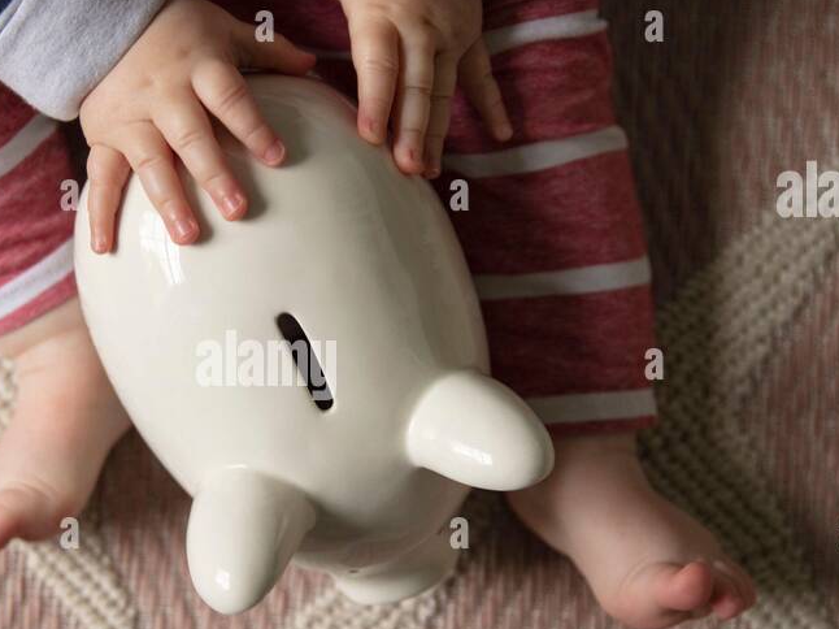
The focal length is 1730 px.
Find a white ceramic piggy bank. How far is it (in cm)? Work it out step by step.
Pixel: (307, 365)
Opposite edges: (251, 81), (399, 598)
Apparent size = √((399 − 251)² + (598 − 81)²) = 538 px
Real size ≈ 17.6 cm
Depth = focal length × real size ÷ apparent size = 1730 × 17.6 ÷ 538 = 56.6 cm
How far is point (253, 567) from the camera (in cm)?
54.7
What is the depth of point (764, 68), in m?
0.707
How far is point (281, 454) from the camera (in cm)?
56.6
